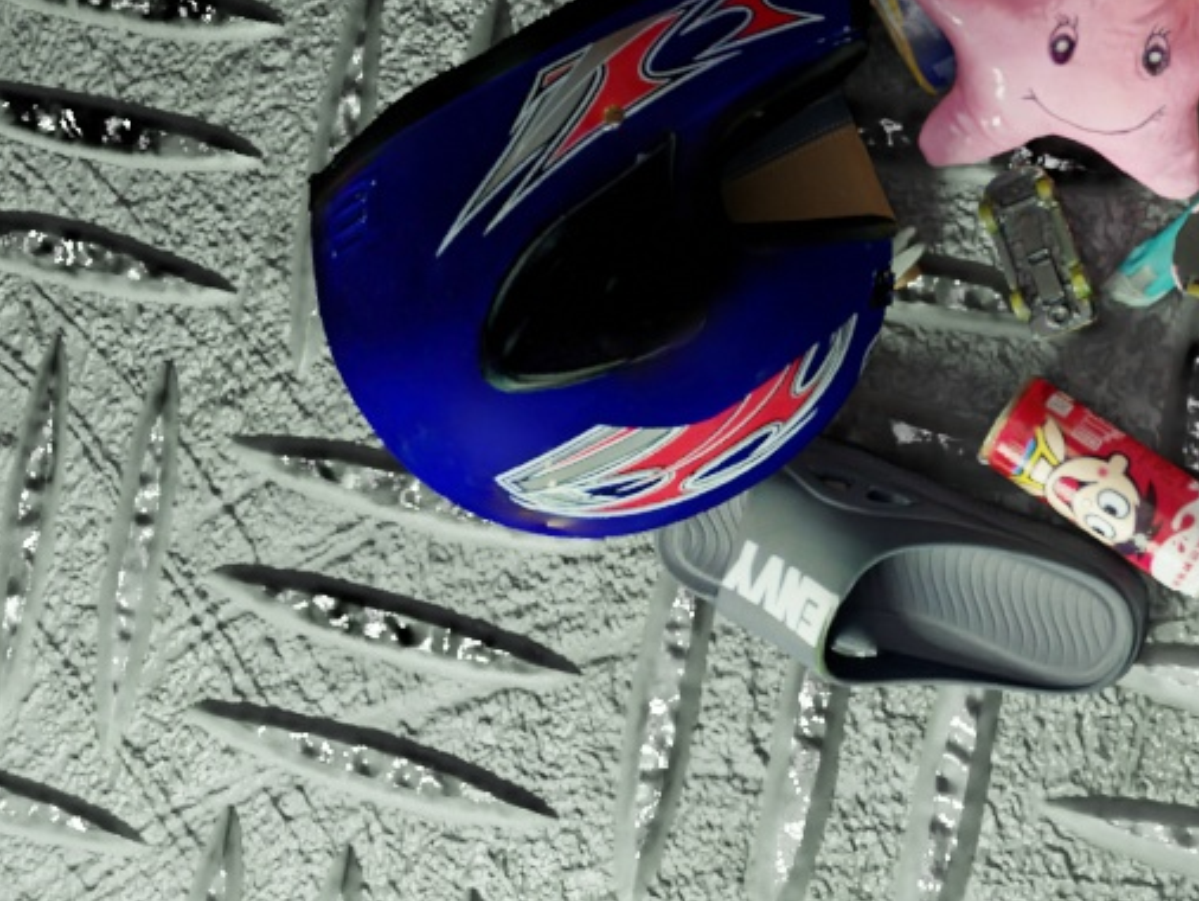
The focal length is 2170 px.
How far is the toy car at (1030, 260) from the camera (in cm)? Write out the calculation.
Opposite edges: (1005, 170), (1067, 334)
True size ≈ 9.2 cm
Size in pixels = √((1067 - 1005)² + (334 - 170)²) = 175 px
Distance from the camera = focal length · true size / size in pixels = 2170 · 9.2 / 175 = 114.1 cm
